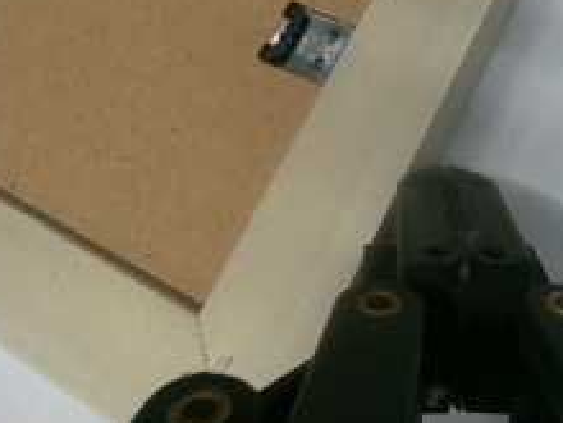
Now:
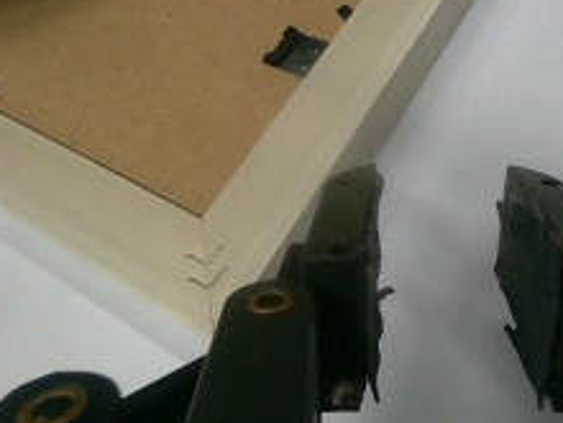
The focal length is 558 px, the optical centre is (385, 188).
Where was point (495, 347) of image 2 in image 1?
out of view
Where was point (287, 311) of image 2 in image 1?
on the gripper
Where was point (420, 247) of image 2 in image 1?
hidden
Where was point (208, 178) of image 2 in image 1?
[202, 243]
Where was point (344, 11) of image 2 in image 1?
out of view
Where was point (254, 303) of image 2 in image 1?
on the gripper
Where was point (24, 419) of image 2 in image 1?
on the gripper
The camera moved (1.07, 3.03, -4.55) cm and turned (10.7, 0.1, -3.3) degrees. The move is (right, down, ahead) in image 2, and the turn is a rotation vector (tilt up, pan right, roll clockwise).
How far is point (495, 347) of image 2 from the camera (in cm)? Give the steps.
Same point in image 1: out of view, so can't triangulate
Depth by eye ~ 13.0 cm
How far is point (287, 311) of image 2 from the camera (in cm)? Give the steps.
Same point in image 1: it moves with the camera, so can't triangulate
Depth by eye ~ 7.0 cm
